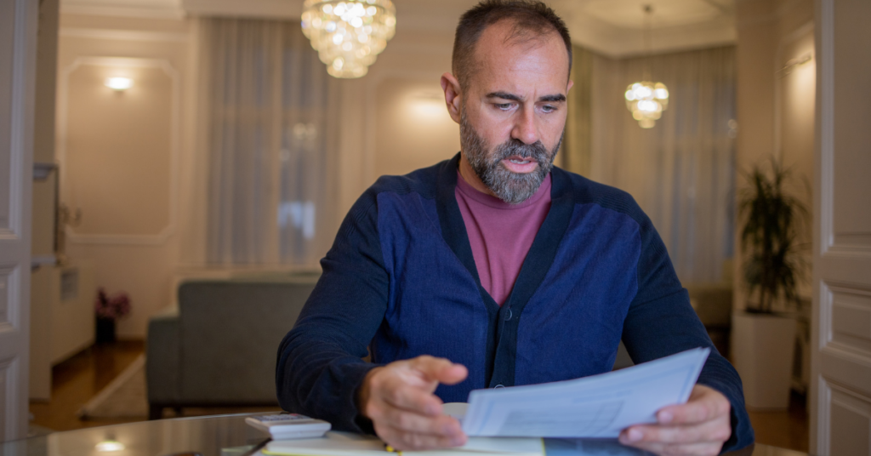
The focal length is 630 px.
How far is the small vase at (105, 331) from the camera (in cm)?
557.0
